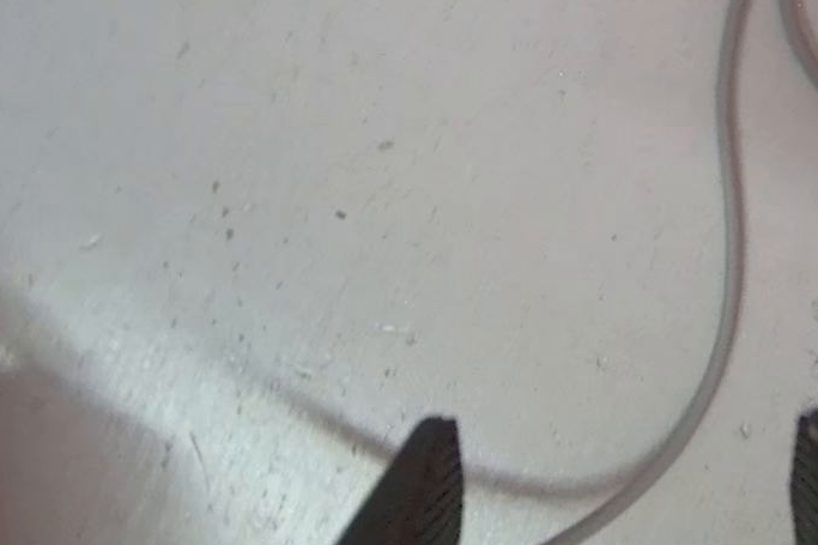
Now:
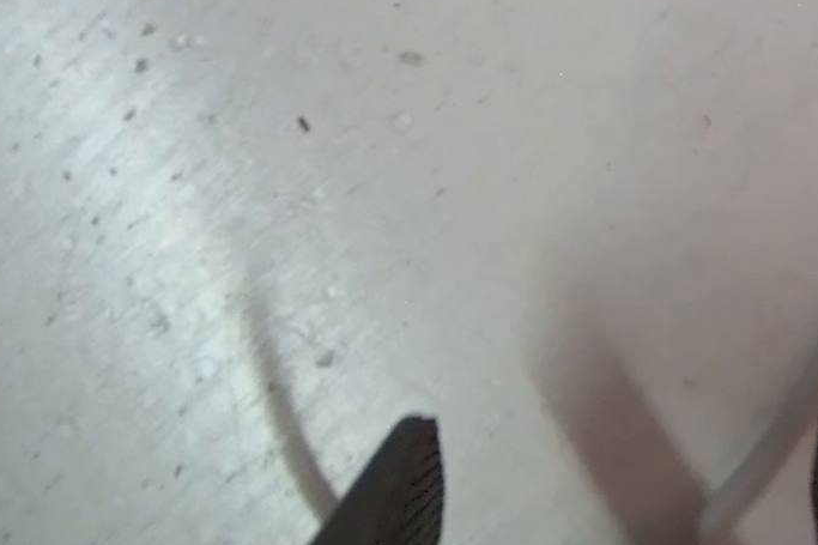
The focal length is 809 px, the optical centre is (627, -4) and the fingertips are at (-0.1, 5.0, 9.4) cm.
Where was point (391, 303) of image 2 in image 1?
[433, 287]
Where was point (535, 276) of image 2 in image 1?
[507, 228]
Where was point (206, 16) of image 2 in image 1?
[256, 185]
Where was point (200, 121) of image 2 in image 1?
[279, 246]
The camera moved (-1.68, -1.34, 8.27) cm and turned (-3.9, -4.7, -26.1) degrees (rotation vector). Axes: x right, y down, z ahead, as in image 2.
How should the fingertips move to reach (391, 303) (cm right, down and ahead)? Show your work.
In image 1: (433, 287)
Lens distortion: small
Corrected for the turn = (433, 287) rotated by (3.9, 4.7, 26.1) degrees = (411, 127)
Shift in y = 127 - 303 = -176 px
Pixels from centre = 127 - (-4) = 131 px
Depth = (focal length · move down - pixels from centre · move ahead) / shift = (809 · (-1.34) - 131 · 8.27) / (-176) = (-1084.06 - 1083.37) / (-176) = -2167.43 / (-176) = 12.3 cm
Right of the camera ≈ -3.6 cm
Down from the camera ≈ 4.4 cm
Offset = (right, down, depth) - fingertips = (-3.6, 4.4, 12.3) - (-0.1, 5.0, 9.4) = (-3.5, -0.6, 2.9) cm
Would the fingertips close on that exact spot? no
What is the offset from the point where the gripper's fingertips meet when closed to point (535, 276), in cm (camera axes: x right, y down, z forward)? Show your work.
In image 1: (507, 228)
Lens distortion: small
Corrected for the turn = (507, 228) rotated by (3.9, 4.7, 26.1) degrees = (498, 109)
Shift in y = 109 - 276 = -167 px
Pixels from centre = 109 - (-4) = 113 px
Depth = (focal length · move down - pixels from centre · move ahead) / shift = (809 · (-1.34) - 113 · 8.27) / (-167) = (-1084.06 - 934.51) / (-167) = -2018.57 / (-167) = 12.1 cm
Right of the camera ≈ -1.4 cm
Down from the camera ≈ 3.9 cm
Offset = (right, down, depth) - fingertips = (-1.4, 3.9, 12.1) - (-0.1, 5.0, 9.4) = (-1.3, -1.1, 2.7) cm
Would the fingertips close on that exact spot? no
